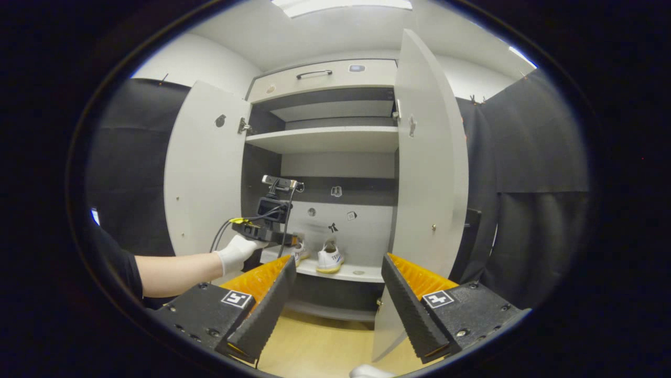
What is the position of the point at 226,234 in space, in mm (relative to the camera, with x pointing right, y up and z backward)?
(-332, -140, -412)

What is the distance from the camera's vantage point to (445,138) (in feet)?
0.421

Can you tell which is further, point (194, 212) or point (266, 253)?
point (266, 253)

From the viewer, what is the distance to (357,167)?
2.236 feet

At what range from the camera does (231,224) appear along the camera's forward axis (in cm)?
43.7

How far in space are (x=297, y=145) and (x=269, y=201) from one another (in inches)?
11.74

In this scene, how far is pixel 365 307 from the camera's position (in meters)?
0.475

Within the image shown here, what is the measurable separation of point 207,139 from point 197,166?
85mm

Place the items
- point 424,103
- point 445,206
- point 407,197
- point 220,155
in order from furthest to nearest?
point 220,155
point 407,197
point 424,103
point 445,206

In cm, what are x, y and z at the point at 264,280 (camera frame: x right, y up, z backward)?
(-5.0, -6.9, -9.5)

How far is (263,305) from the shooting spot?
0.066m

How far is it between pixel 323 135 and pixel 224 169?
1.009 ft

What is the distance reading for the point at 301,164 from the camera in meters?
0.734

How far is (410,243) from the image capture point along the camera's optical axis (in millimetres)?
238

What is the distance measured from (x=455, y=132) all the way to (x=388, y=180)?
54.7cm

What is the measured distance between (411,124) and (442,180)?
0.519 ft

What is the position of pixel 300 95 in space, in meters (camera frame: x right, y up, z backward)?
(-0.115, 0.348, -0.435)

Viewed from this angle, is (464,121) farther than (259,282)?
Yes

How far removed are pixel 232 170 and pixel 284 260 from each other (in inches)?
16.78

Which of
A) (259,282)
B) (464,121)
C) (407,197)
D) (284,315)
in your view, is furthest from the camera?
(464,121)

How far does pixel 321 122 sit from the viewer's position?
2.263 feet

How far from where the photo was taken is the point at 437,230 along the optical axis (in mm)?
147
